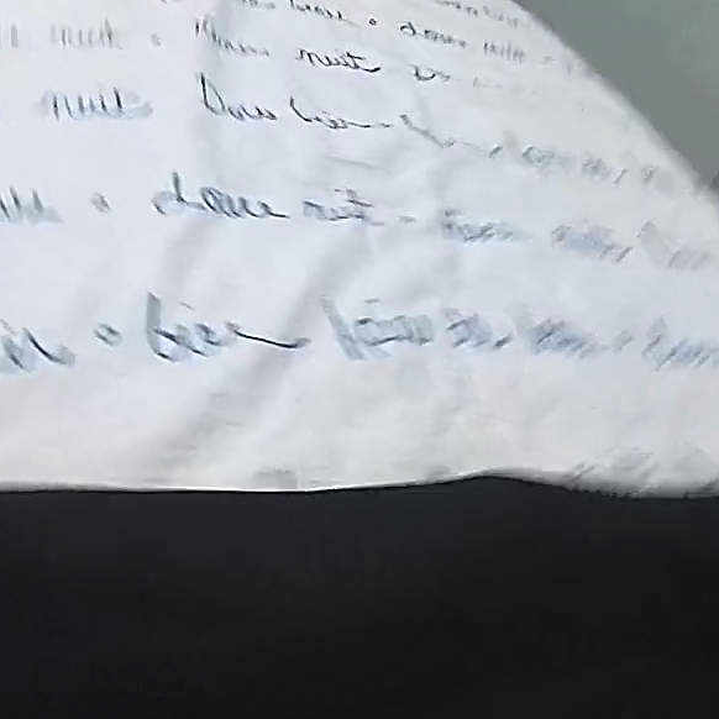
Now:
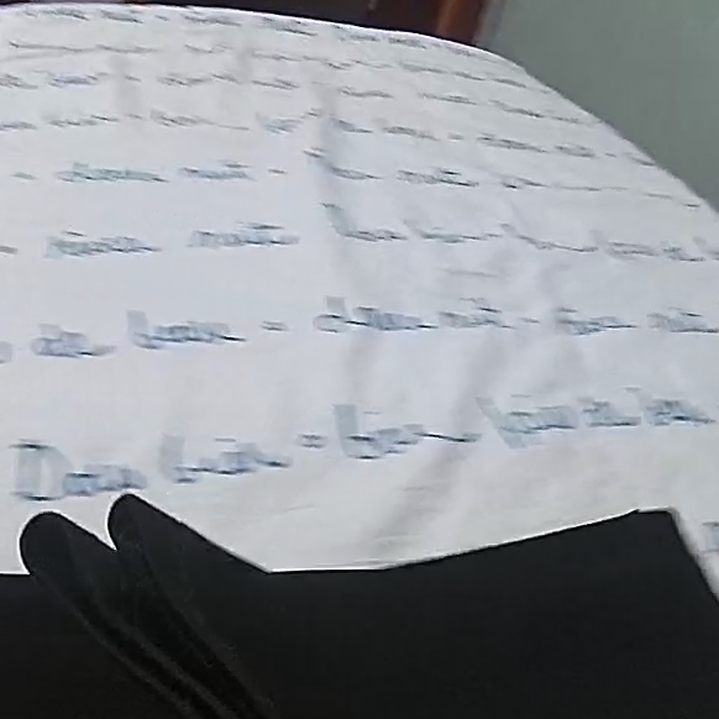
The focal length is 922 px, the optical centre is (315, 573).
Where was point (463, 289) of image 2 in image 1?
[336, 179]
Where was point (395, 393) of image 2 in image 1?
[224, 286]
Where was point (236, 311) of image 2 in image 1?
[65, 185]
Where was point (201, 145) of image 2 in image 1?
[81, 5]
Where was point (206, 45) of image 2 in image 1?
out of view
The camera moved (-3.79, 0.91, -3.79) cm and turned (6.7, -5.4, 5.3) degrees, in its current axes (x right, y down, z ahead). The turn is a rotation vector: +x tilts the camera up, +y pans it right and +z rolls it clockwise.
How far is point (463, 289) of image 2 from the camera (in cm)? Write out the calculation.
Match in image 1: (336, 179)
Lens distortion: too large to triangulate
Depth ≈ 40.1 cm
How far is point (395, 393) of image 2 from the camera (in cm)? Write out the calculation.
Match in image 1: (224, 286)
Lens distortion: too large to triangulate
Depth ≈ 33.3 cm
